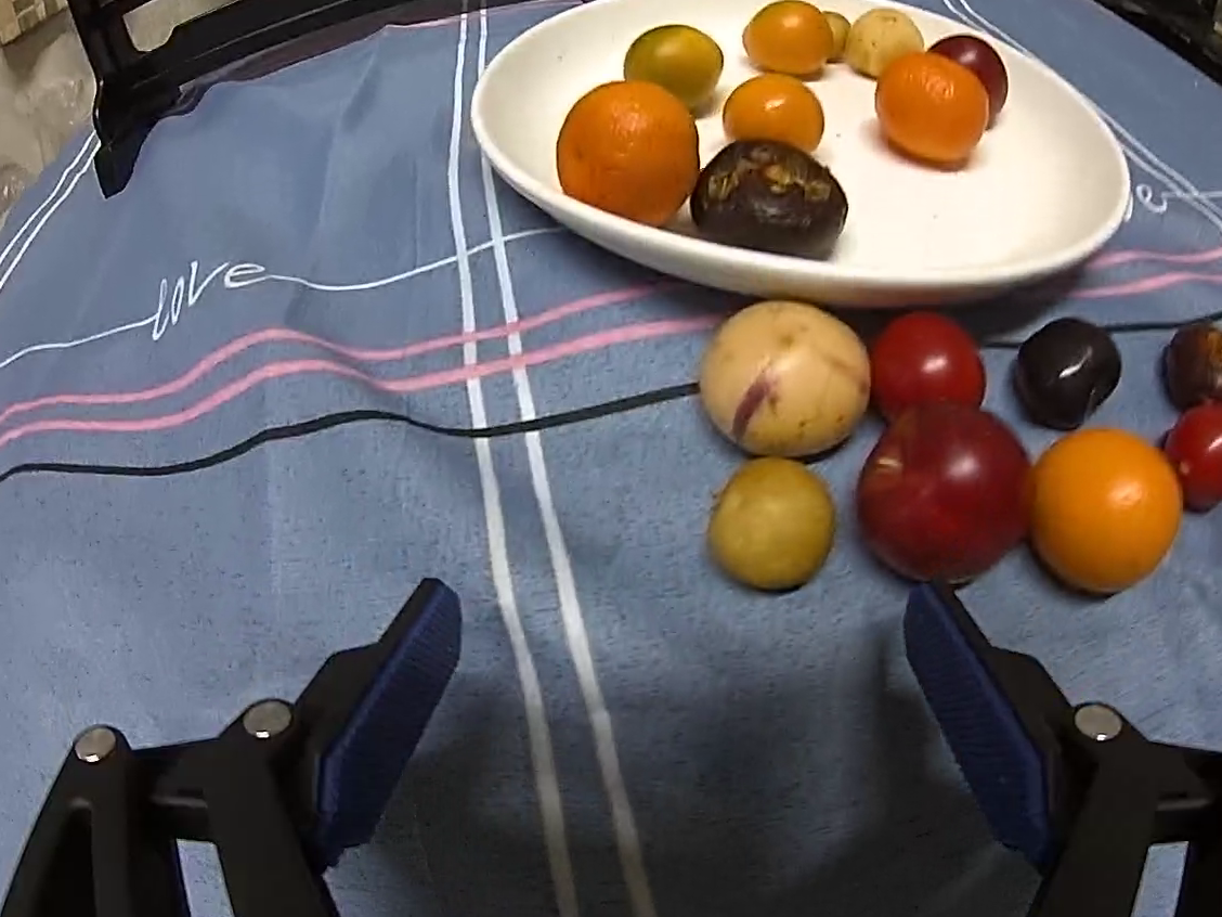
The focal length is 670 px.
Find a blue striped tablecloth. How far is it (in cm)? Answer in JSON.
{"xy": [246, 477], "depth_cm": 15.5}
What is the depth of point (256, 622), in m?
0.13
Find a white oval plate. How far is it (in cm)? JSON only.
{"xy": [1005, 239], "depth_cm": 21.0}
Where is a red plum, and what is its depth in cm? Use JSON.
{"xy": [944, 491], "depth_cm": 12.3}
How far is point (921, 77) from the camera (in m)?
0.21
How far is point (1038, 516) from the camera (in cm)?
13.1
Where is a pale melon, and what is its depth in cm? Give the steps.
Pixel: (782, 391)
Edge pixels: (699, 379), (870, 379)
Span in the image = 870 - 699 = 171 px
Real span ≈ 4.1 cm
Depth = focal length * real span / span in the image = 670 * 4.1 / 171 = 16.1 cm
